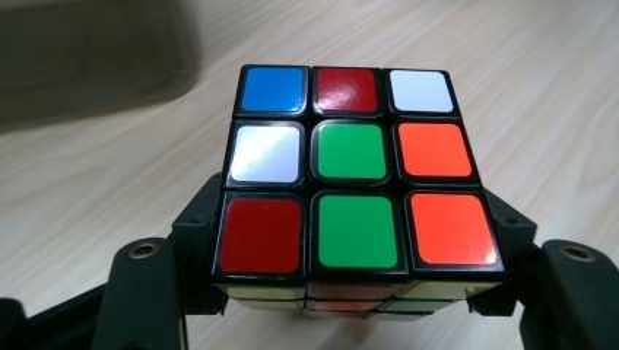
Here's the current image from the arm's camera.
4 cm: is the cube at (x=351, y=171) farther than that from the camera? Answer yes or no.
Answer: yes
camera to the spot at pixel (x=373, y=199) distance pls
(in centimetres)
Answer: 6.4 cm
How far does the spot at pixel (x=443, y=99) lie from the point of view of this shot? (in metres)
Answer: 0.077 m
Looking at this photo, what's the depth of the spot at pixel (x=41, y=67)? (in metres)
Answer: 0.192 m
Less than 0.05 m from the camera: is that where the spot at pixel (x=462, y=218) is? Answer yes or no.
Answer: no
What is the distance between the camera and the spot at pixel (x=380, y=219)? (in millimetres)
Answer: 62 mm
